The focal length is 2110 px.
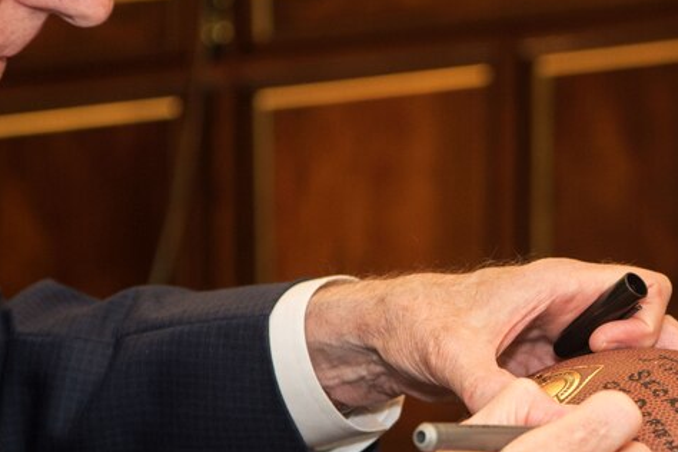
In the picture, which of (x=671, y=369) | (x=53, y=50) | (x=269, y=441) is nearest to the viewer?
(x=671, y=369)

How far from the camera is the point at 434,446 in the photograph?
3.80 feet

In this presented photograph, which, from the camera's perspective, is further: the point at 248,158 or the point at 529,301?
the point at 248,158

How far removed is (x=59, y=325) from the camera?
174 centimetres

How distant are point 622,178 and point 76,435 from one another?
1.88 m

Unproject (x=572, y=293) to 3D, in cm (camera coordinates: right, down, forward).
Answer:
(17, 5, 149)

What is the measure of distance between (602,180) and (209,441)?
185cm

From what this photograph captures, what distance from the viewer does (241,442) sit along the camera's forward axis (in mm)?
1657

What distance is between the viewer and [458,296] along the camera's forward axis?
1.49m

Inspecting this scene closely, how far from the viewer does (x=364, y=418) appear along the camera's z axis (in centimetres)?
165

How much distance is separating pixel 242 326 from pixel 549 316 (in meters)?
0.27

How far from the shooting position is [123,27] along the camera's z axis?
9.95 ft

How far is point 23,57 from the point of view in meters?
2.96

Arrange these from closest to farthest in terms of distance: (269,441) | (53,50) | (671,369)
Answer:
(671,369)
(269,441)
(53,50)

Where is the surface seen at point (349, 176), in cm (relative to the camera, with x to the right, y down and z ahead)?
(2, -8, 324)

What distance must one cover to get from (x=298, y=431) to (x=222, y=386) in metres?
0.07

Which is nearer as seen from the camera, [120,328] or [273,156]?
[120,328]

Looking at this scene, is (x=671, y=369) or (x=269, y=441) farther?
(x=269, y=441)

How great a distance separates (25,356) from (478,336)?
0.44m

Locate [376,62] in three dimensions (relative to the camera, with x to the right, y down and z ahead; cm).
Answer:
(6, -25, 320)

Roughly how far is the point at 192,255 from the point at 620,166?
729 millimetres

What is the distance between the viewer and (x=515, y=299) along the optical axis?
1472mm

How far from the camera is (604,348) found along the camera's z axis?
1.46 meters
